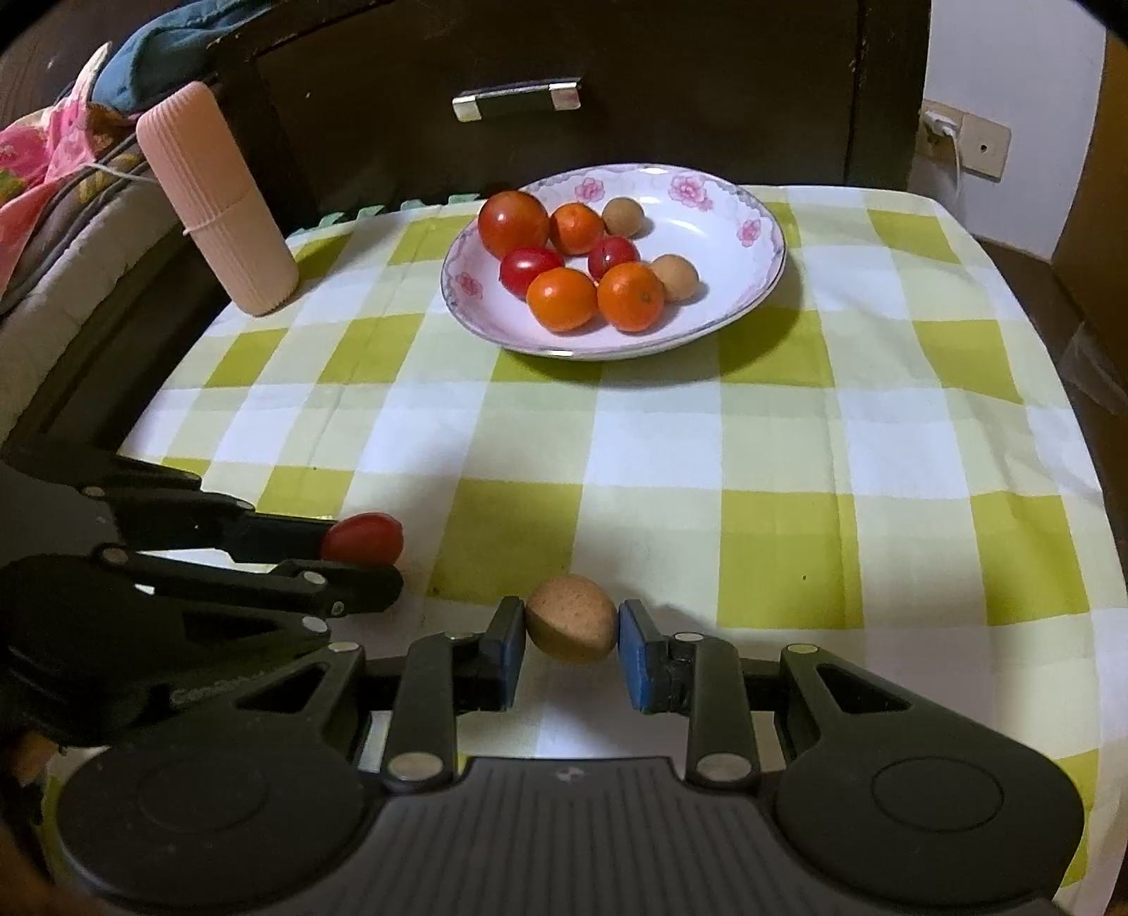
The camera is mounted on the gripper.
Operator: If I put my fingers on the right side of the small red tomato near [617, 249], from the camera's view, are they between the small red tomato near [617, 249] and the pink ribbed tube near [185, 141]?
Robot: no
Operator: Tracing a straight line with your finger from the small red tomato near [617, 249] toward the pink ribbed tube near [185, 141], do you move right or left?
Robot: left
